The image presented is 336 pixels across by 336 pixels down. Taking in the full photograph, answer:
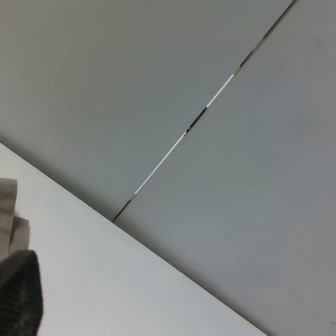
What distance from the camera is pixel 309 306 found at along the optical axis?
1.994ft

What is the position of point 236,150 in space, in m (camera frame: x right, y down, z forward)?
(0.083, -0.021, 0.512)

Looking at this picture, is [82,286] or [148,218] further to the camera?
[148,218]

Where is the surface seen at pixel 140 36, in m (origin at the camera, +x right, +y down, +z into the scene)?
(-0.031, -0.146, 0.472)

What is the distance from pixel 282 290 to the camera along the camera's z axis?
0.606m

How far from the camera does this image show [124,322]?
510mm

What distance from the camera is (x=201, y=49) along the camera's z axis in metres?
0.461

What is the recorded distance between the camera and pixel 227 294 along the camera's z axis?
63.9 cm

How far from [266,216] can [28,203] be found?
0.305 meters

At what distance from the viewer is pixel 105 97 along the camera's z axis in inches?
20.55

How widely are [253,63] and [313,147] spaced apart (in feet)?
0.393

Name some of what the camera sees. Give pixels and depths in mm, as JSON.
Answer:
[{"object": "hem", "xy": [1, 218], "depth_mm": 490}]

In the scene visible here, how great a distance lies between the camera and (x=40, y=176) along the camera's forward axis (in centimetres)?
57.9

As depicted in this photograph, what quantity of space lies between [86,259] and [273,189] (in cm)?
25.1

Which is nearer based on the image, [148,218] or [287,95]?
[287,95]

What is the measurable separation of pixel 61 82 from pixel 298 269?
39.9 centimetres

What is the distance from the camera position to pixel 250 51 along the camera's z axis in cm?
44.9

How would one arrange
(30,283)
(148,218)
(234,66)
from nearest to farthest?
1. (30,283)
2. (234,66)
3. (148,218)
